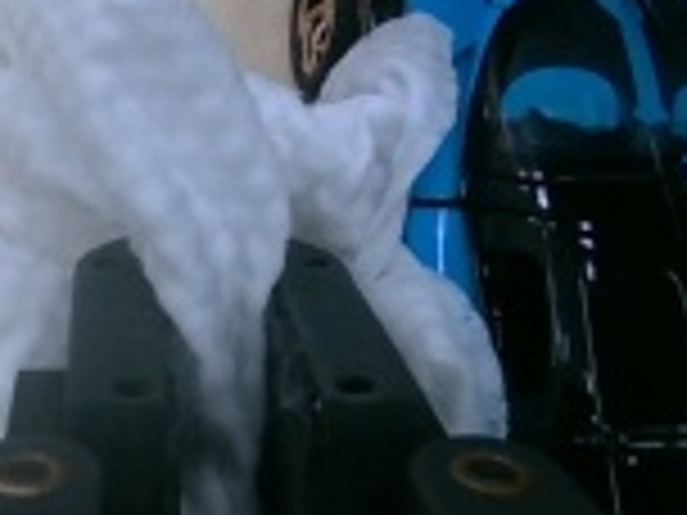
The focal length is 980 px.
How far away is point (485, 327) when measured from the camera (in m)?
0.10

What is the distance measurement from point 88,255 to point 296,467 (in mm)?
29

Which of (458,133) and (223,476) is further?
(458,133)

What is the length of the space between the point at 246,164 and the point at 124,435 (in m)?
0.03

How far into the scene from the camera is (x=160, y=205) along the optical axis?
0.280ft

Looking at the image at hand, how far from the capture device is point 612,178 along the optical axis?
10.8 cm

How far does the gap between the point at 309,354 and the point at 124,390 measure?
0.047 ft

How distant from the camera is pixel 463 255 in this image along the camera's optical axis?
0.10m

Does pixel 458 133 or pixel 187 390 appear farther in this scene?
pixel 458 133

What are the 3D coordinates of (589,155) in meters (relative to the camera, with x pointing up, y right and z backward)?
(0.010, 0.024, -0.110)

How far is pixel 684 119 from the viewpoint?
4.63 inches

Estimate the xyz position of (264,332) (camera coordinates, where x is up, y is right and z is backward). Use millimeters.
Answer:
(-6, -7, -86)

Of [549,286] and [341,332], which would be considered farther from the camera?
[549,286]

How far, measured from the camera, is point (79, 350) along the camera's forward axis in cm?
7.3

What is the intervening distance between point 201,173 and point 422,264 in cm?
2.2

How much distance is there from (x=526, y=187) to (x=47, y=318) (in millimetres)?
50

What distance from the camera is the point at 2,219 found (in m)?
0.10

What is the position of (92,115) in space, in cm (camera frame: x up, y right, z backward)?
(1.3, -2.3, -8.9)

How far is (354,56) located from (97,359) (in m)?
0.05

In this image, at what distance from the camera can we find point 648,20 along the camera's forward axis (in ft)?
0.40

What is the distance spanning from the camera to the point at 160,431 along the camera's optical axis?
0.07 m
